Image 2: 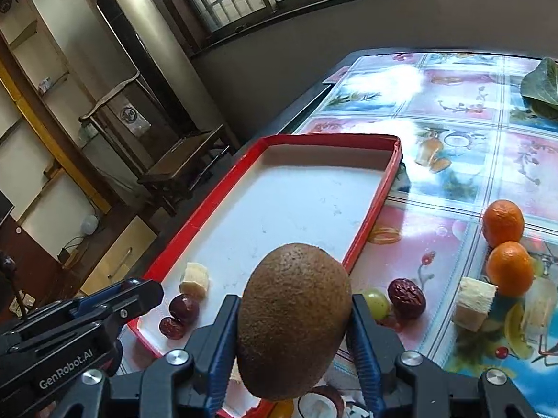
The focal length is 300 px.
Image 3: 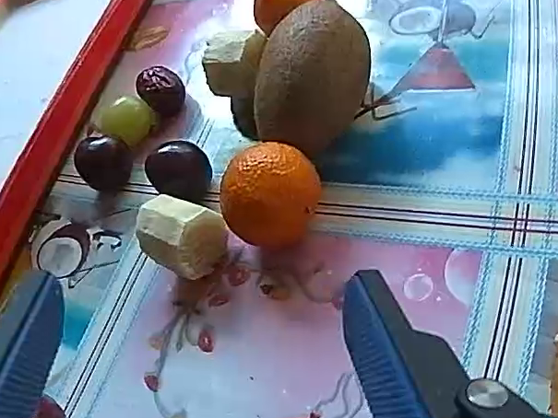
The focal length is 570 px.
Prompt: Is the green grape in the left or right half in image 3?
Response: left

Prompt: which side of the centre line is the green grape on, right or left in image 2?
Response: right

